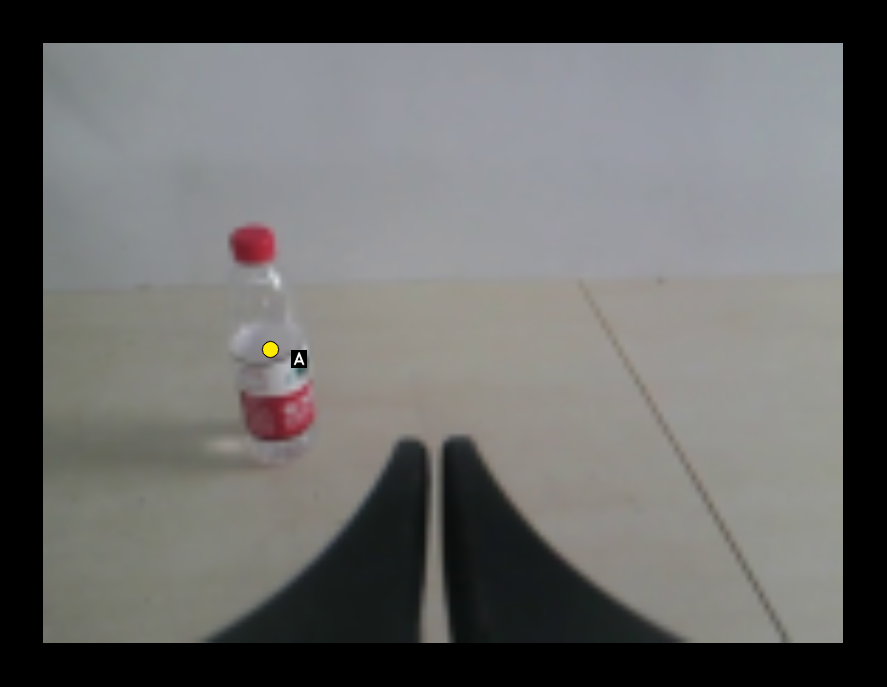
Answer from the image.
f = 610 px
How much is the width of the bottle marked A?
Roughly 6.3cm
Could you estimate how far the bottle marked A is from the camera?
Roughly 51.6cm
